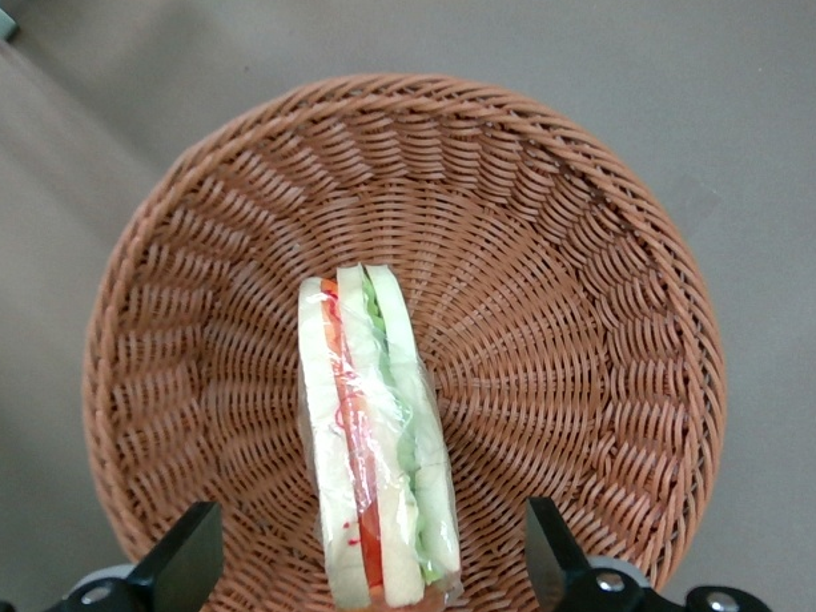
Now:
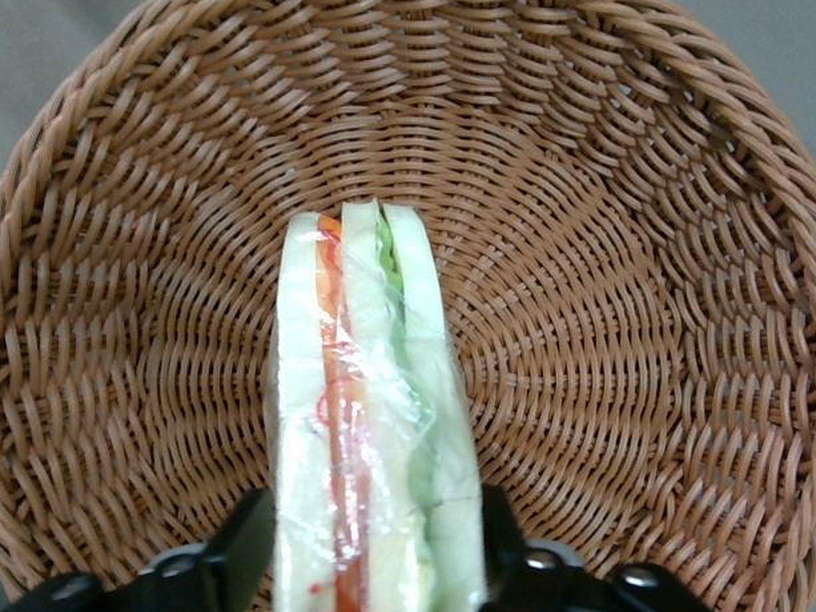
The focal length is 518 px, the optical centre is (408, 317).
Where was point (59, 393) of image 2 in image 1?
[151, 426]
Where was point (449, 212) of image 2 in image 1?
[415, 264]
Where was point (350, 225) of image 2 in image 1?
[344, 285]
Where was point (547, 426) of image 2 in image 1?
[508, 414]
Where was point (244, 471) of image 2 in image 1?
[287, 471]
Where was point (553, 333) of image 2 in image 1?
[503, 344]
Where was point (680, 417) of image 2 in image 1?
[610, 396]
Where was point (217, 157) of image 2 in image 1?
[242, 241]
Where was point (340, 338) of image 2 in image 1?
[345, 369]
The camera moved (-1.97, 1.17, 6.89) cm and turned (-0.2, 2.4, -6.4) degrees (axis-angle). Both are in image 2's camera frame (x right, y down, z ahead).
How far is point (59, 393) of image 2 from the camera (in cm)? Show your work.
Same point in image 1: (151, 426)
Lens distortion: small
Corrected for the turn = (151, 426) rotated by (0.2, -2.4, 6.4) degrees = (113, 395)
Parallax in x = 113 - 59 = 54 px
Pixels from centre = 113 - 408 = -295 px
Depth = (focal length · move right - pixels from centre · move ahead) / parallax = (518 · (-1.97) - (-295) · 6.89) / 54 = (-1020.46 - (-2032.55)) / 54 = 1012.09 / 54 = 18.7 cm
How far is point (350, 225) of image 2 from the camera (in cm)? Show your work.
Same point in image 1: (344, 285)
Lens distortion: small
Corrected for the turn = (344, 285) rotated by (0.2, -2.4, 6.4) degrees = (326, 275)
Parallax in y = 275 - 225 = 50 px
Pixels from centre = 275 - 317 = -42 px
Depth = (focal length · move down - pixels from centre · move ahead) / parallax = (518 · 1.17 - (-42) · 6.89) / 50 = (606.06 - (-289.38)) / 50 = 895.44 / 50 = 17.9 cm
